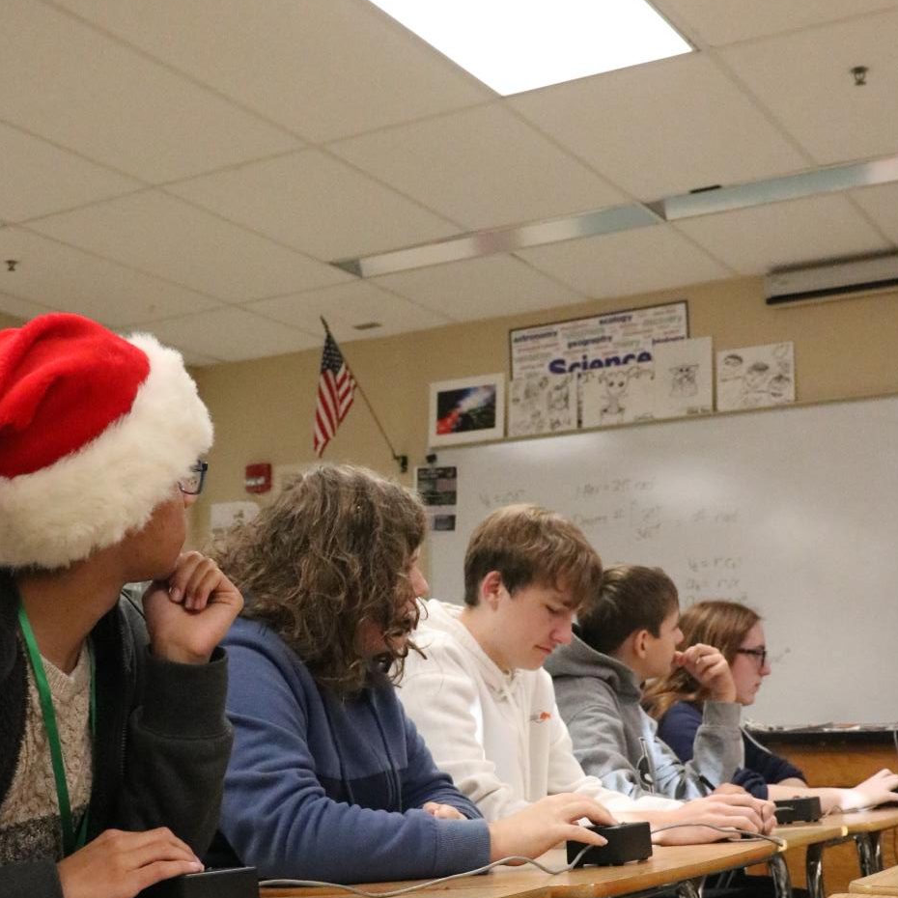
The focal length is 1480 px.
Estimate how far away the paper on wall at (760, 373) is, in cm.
556.2
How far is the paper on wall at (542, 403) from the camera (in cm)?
600.8
